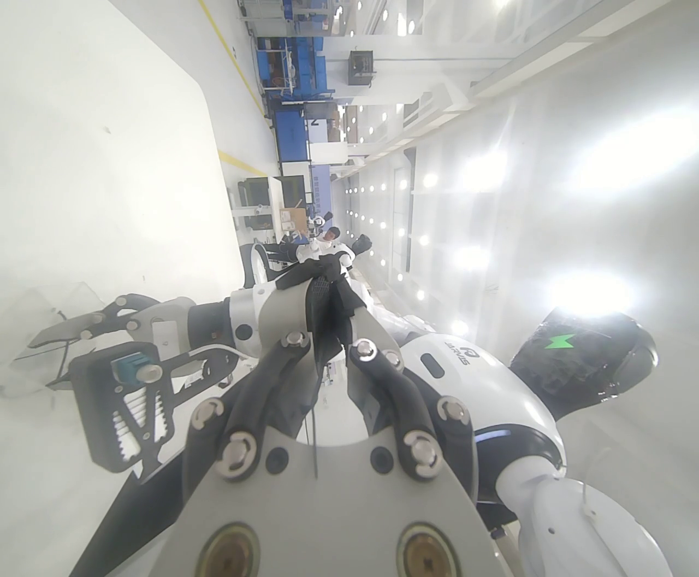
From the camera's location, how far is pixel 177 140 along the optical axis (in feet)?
1.692

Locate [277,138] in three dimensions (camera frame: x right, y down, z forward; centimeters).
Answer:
(-129.8, -325.9, 536.2)

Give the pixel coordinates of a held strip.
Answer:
(315, 443)

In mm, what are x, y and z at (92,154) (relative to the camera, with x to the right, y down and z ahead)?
(-309, -167, 308)

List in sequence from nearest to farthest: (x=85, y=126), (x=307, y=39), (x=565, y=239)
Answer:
(x=85, y=126), (x=565, y=239), (x=307, y=39)

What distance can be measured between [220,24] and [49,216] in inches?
154.11

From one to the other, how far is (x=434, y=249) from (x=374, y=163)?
2.852 m

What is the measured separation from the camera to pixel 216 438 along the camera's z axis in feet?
0.225

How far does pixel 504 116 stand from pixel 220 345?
5.418m

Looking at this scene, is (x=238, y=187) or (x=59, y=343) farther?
(x=238, y=187)

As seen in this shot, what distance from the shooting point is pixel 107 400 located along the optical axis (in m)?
0.131

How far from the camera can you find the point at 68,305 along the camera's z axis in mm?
262

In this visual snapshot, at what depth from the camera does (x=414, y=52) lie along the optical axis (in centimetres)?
409.6

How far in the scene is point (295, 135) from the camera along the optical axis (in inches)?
212.39

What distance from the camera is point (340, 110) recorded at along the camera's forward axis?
5699mm

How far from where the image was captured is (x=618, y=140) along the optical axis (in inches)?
108.97

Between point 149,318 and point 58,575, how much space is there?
0.850ft

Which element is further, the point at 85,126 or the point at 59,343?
the point at 85,126
